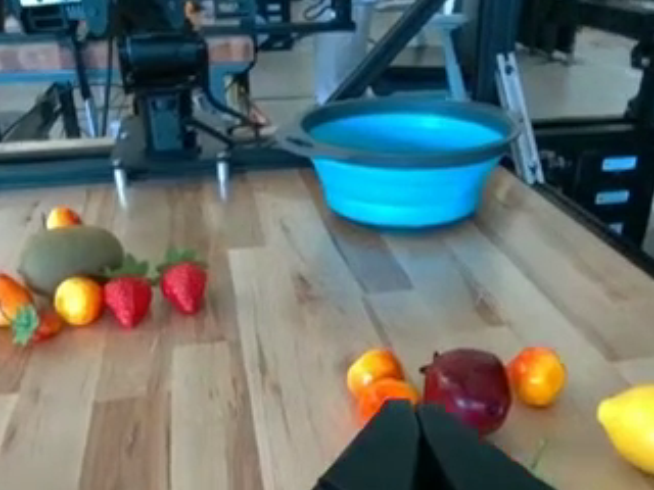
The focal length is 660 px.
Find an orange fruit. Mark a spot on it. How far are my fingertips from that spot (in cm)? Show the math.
Where the fingertips would meet: at (412, 443), depth ≈ 11.0 cm
Orange fruit: at (377, 364), depth ≈ 37.2 cm
Forward = object depth - fingertip depth = 37.2 - 11.0 = 26.2 cm
Right of the fingertips ≈ 0.4 cm
Down from the fingertips ≈ 0.2 cm
Straight-line distance = sqrt(forward^2 + right^2 + down^2) = sqrt(26.2^2 + 0.4^2 + 0.2^2) = 26.2 cm
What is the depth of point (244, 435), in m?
0.360
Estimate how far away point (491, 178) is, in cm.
72.5
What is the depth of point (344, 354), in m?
0.428
